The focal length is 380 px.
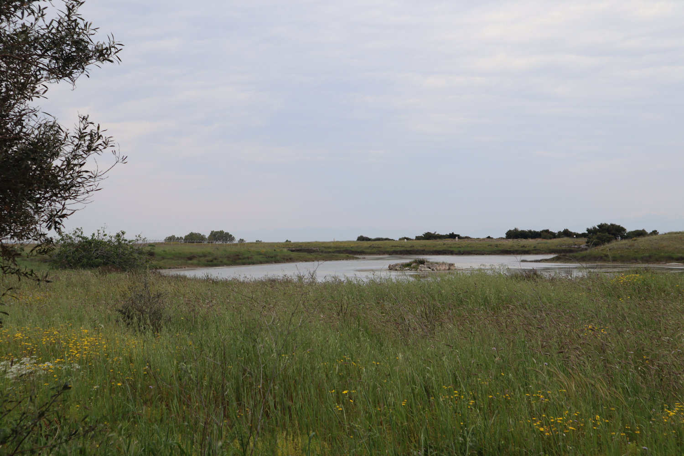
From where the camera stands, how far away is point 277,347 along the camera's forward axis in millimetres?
4738

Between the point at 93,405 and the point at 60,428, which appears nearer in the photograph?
the point at 60,428

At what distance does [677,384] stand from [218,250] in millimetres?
63541

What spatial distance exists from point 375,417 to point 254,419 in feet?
3.72

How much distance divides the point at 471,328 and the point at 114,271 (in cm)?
2552

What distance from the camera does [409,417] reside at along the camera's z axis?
3.50 metres

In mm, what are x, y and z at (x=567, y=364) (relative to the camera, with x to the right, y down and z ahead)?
(2669, 1617, 4457)

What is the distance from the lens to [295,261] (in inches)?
2579

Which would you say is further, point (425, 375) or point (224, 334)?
point (224, 334)

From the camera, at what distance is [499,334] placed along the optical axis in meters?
5.71

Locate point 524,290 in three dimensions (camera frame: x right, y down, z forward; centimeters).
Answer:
(507, 174, 1046)

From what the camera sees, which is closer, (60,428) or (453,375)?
(60,428)

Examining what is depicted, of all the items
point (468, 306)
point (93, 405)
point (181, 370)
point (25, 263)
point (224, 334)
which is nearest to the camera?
point (93, 405)

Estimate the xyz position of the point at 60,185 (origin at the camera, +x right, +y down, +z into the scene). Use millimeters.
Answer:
(-3042, -461, 4074)

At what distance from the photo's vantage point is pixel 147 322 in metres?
7.43

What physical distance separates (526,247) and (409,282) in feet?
245

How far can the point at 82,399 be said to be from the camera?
12.5ft

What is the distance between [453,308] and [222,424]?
7.48m

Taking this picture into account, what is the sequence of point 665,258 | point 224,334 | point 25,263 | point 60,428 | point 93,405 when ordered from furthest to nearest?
point 665,258
point 25,263
point 224,334
point 93,405
point 60,428

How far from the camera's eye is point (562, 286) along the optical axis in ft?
37.1

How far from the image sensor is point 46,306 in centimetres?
962

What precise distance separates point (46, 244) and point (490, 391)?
509 centimetres

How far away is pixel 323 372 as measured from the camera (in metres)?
4.44
